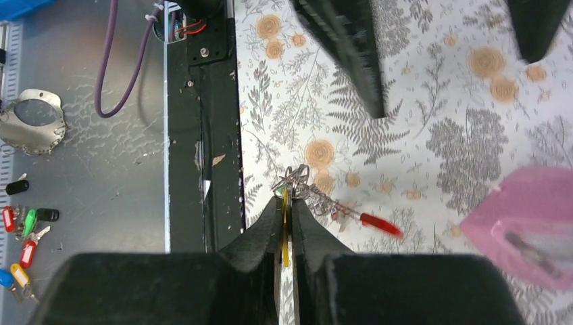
depth reading for point (174, 93) = 18.6 in.
depth reading for point (295, 46) = 17.0 in.
depth reading for point (462, 76) = 14.5 in.
depth reading for point (151, 191) = 18.1 in.
depth reading for point (464, 128) = 14.2 in.
